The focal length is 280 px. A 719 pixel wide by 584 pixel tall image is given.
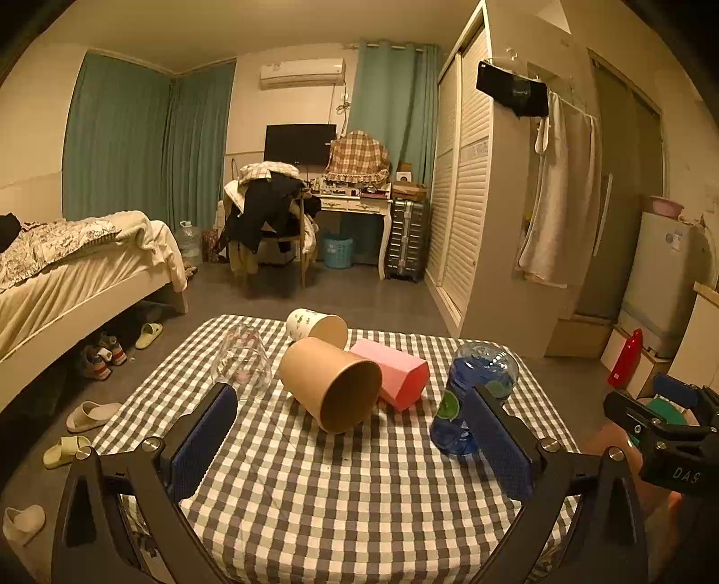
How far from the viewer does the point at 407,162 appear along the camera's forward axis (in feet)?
7.967

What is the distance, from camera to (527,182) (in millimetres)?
1019

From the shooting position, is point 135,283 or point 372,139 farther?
point 372,139

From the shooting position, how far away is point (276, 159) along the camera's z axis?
2498 millimetres

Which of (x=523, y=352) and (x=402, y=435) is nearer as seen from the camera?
(x=402, y=435)

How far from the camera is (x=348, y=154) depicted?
7.709 feet

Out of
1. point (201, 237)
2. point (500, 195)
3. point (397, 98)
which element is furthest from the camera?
point (201, 237)

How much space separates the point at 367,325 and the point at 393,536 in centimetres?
150.3

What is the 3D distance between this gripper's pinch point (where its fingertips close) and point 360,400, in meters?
0.195

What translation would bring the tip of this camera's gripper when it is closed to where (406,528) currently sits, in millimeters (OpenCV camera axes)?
(48, 152, 45)

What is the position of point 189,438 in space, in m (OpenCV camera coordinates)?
(-0.050, 0.041, 0.069)

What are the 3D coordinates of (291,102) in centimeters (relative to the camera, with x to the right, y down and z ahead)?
(-61.3, -216.3, 227.7)

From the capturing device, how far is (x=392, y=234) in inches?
91.53

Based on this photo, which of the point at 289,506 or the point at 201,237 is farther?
the point at 201,237

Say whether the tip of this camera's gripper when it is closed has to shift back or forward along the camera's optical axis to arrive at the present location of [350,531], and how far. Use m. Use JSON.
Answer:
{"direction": "forward", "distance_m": 0.042}

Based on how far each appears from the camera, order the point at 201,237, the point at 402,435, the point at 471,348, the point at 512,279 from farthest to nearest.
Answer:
the point at 201,237, the point at 512,279, the point at 402,435, the point at 471,348

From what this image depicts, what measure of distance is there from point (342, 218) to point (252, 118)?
5.160 ft

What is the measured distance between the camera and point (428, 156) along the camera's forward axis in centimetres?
235.3

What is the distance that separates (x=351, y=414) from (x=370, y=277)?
2240mm

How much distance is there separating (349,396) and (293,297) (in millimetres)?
1698

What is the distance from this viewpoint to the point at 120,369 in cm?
97.2

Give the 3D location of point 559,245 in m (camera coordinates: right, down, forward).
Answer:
(1.026, -0.307, 1.045)

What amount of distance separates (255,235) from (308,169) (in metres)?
1.299

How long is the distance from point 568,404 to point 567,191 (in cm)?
104.4

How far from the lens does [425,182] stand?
8.100 ft

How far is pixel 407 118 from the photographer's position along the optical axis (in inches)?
87.83

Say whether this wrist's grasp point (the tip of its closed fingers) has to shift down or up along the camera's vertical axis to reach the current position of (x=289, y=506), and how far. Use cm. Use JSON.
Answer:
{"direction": "down", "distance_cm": 13.6}
